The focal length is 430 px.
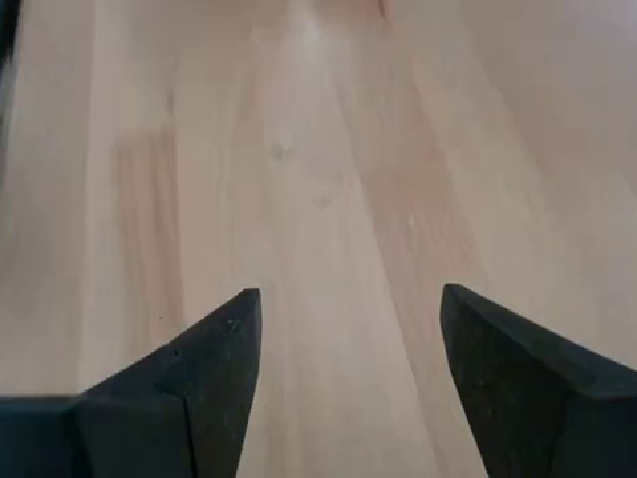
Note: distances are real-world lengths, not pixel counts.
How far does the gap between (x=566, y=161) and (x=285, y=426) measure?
0.641ft

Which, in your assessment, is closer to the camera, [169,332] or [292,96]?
[169,332]

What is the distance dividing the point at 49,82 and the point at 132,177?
3.44 inches

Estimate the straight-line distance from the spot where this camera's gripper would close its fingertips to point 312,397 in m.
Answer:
0.07

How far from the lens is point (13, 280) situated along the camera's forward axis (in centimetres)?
17.7

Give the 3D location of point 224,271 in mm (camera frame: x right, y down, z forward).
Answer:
(-40, 14, 186)

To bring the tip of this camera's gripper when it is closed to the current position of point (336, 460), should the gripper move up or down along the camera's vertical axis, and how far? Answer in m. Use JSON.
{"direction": "down", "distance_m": 0.062}

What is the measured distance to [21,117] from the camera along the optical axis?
226 millimetres

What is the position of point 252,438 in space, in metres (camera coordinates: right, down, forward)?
(-0.024, 0.073, 0.158)

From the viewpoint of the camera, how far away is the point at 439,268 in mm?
195

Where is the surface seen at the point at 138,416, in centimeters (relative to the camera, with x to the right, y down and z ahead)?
(-2.0, 1.9, 4.6)

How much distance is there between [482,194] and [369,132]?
0.07 m

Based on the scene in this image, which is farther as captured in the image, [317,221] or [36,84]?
[36,84]

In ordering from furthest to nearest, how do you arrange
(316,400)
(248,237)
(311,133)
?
(311,133) > (248,237) > (316,400)

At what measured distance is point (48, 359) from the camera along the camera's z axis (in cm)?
16.4

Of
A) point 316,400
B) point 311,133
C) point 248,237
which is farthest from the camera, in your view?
point 311,133

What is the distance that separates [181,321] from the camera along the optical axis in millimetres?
176

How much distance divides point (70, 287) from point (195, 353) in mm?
136

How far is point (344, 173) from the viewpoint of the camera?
218 millimetres

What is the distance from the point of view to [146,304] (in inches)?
6.96

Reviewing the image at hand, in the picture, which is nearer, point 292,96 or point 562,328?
point 562,328

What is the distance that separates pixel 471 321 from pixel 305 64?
0.21 meters

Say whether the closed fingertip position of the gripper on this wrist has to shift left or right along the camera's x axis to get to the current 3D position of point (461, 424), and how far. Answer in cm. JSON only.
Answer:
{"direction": "right", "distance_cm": 4.6}

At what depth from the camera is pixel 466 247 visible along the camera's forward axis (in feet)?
0.66

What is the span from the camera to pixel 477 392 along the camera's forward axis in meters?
0.09

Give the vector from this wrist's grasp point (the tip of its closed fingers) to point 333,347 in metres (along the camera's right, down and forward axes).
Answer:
(-0.002, 0.025, 0.066)
